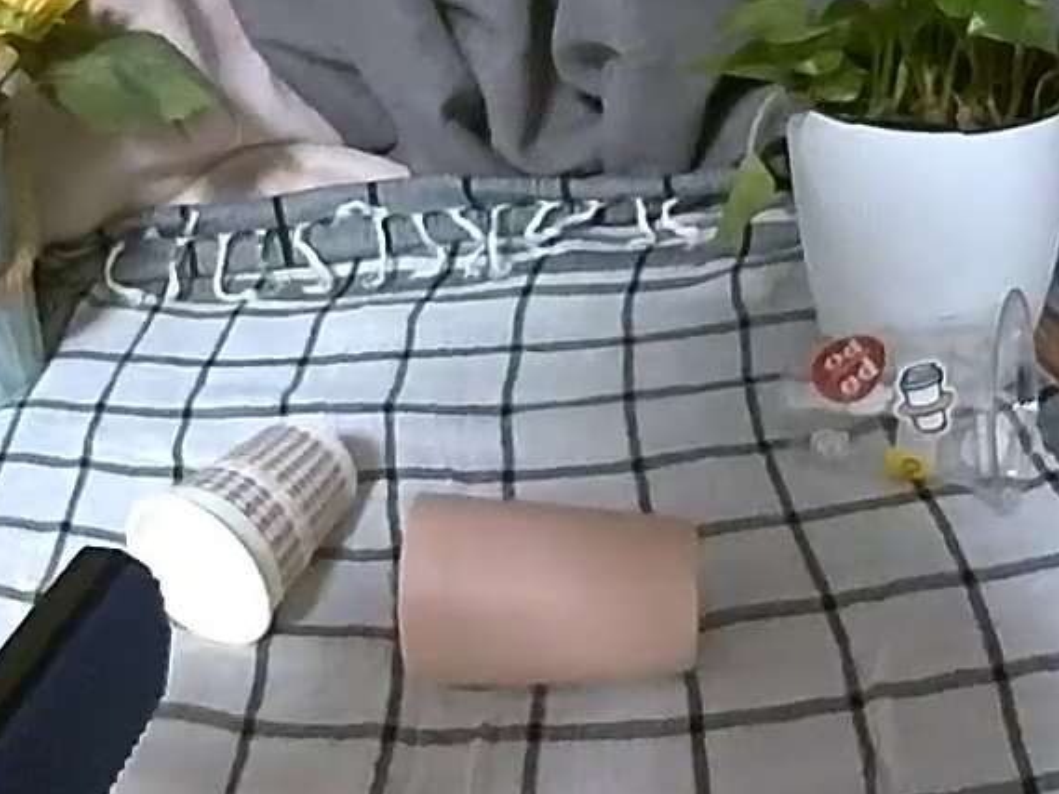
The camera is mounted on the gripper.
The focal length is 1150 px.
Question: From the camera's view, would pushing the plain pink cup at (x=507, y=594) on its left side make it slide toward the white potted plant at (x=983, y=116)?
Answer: yes

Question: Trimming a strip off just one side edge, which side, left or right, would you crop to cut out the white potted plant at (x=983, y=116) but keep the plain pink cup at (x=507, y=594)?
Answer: right

